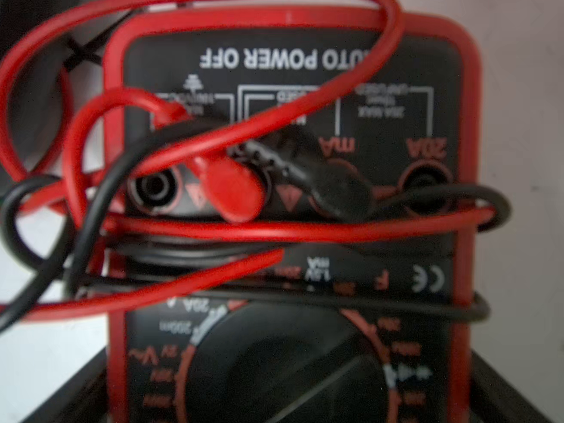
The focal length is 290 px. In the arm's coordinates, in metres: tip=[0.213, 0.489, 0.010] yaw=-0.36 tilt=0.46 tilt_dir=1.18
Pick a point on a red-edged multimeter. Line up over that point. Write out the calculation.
Red-edged multimeter: at (183, 370)
Where the gripper would land: (285, 338)
Gap right in the image: about -0.021 m
Gap up in the image: about 0.013 m (as if seen from straight overhead; perspective puts the point's pixel below the landing spot)
Image right, in the arm's axes = (cos(yaw), sin(yaw)) = (cos(-0.36), sin(-0.36)) = (0.936, -0.352)
Image up, in the arm's axes = (-sin(yaw), cos(yaw)) = (0.352, 0.936)
Move = gap right * image right + gap up * image up = -0.021 * (0.936, -0.352) + 0.013 * (0.352, 0.936) = (-0.015, 0.020) m
Target = tip + move = (0.213, 0.489) + (-0.015, 0.020) = (0.198, 0.509) m
Length of the move = sqrt((-0.015)^2 + 0.020^2) = 0.025 m
Lined up already (within 0.02 m)? 0.025 >= 0.02, so no
